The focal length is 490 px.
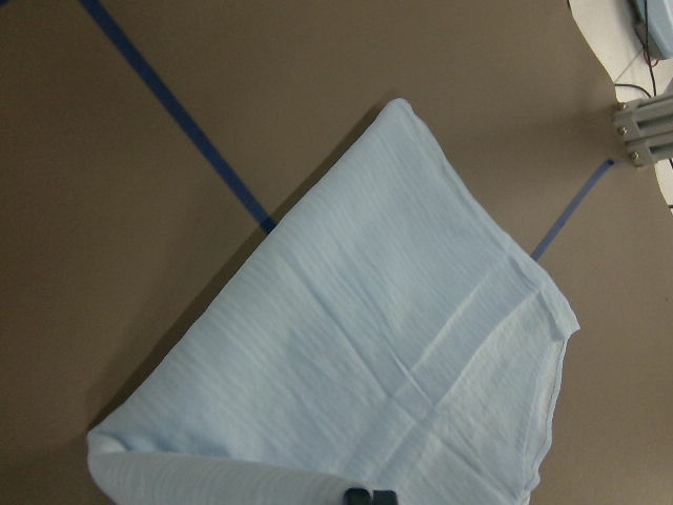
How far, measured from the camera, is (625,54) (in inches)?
28.71

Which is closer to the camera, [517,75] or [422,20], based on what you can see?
[422,20]

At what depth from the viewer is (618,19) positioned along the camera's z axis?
2.377 ft

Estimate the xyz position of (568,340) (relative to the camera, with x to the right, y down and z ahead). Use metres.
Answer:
(0.233, 0.086, 0.493)

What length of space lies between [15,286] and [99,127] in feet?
0.34

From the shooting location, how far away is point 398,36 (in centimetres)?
40.7

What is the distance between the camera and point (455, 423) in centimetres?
41.7

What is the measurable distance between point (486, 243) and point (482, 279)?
33 mm

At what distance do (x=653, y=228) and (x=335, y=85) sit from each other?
429 millimetres

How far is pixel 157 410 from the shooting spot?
0.31 meters

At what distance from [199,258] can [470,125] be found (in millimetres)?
270

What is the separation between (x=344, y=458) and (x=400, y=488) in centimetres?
6.0

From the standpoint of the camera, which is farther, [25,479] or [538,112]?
[538,112]

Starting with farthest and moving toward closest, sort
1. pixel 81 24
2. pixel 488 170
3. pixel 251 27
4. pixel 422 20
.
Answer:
pixel 488 170
pixel 422 20
pixel 251 27
pixel 81 24

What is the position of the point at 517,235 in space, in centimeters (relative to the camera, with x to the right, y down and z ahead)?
(17.2, -1.9, 46.5)

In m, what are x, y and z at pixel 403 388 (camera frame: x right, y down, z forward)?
(0.053, 0.107, 0.394)

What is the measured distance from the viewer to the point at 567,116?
19.85 inches

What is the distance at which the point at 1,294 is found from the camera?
10.75 inches

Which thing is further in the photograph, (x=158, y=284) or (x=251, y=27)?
(x=251, y=27)

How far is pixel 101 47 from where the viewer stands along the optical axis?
0.992ft

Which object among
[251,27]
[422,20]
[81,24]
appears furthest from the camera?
[422,20]

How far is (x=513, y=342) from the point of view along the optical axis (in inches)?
17.94

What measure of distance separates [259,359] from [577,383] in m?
0.34
